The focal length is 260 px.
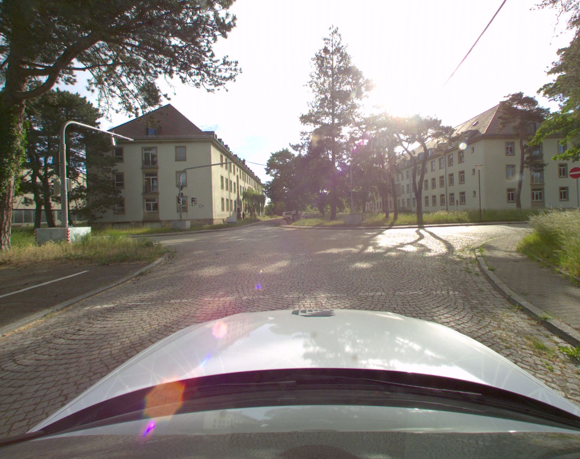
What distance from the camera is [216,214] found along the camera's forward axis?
127ft

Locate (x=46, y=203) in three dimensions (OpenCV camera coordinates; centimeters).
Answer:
(-2420, -261, 2771)

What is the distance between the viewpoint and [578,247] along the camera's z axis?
4718mm

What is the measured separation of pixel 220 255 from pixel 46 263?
5114mm

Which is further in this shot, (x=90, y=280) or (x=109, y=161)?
(x=109, y=161)

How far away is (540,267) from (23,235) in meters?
20.1

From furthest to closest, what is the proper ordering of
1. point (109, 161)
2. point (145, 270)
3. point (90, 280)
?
point (109, 161) > point (145, 270) > point (90, 280)

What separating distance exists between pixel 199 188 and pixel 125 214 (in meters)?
10.4

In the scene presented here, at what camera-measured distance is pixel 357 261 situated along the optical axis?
775 centimetres

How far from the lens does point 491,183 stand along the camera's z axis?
118 ft

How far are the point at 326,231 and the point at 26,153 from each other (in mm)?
16141

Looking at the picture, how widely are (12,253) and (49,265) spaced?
9.64 ft

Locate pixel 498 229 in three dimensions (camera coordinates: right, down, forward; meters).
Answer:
(14.42, 0.00, 16.86)

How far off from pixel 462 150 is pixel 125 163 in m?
51.7

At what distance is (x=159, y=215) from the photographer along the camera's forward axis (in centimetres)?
3703

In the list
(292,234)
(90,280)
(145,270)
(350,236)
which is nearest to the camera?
(90,280)

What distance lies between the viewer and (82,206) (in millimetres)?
31177

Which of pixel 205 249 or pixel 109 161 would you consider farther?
pixel 109 161

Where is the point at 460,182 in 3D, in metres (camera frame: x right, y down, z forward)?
(29.38, -7.86, 41.83)

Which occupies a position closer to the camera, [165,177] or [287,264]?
[287,264]

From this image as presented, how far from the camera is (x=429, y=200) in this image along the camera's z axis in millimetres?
52345

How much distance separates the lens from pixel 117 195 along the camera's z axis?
34.6m

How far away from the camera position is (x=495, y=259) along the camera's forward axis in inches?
282
